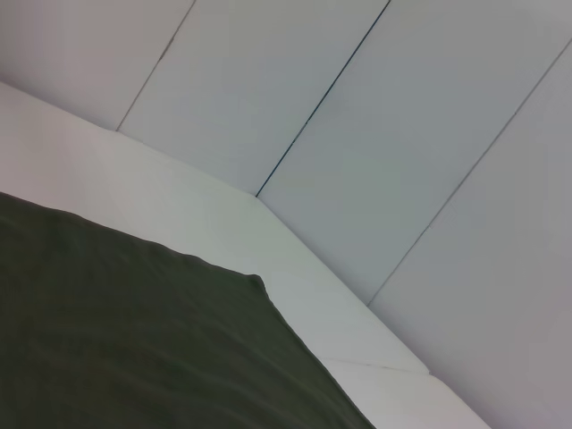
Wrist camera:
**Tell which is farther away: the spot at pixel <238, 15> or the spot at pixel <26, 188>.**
spot at pixel <238, 15>

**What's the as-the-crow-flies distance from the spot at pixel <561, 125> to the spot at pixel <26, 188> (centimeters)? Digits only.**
83.1

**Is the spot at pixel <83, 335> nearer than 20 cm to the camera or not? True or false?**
false

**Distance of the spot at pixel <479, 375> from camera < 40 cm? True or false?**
false

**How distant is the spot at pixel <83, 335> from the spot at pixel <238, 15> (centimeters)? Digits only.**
77.3

